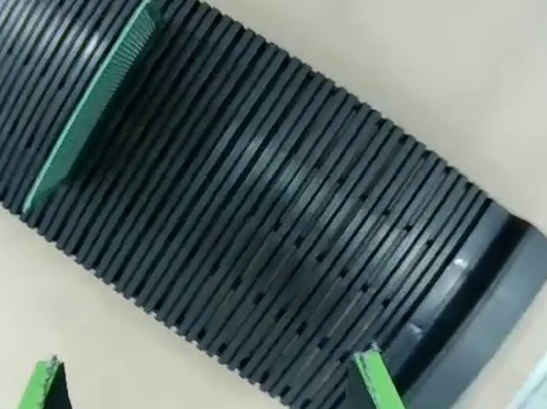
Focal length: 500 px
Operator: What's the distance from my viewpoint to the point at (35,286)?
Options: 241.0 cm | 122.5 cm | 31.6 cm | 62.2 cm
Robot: 31.6 cm
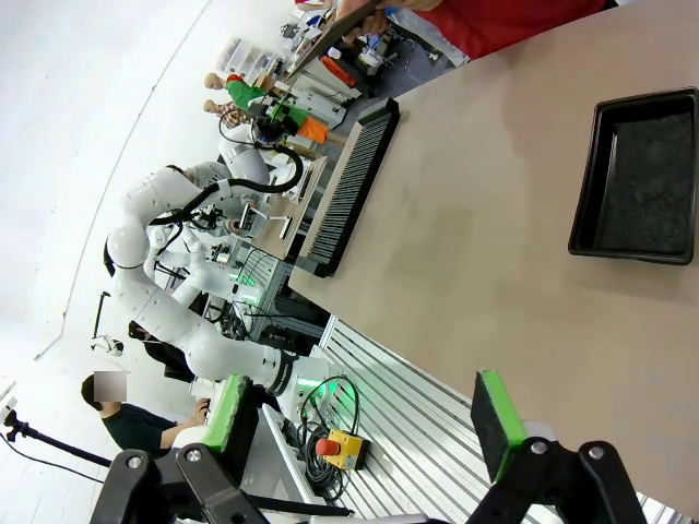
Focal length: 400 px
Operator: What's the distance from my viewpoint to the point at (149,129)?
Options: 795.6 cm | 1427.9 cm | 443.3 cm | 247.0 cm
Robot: 443.3 cm
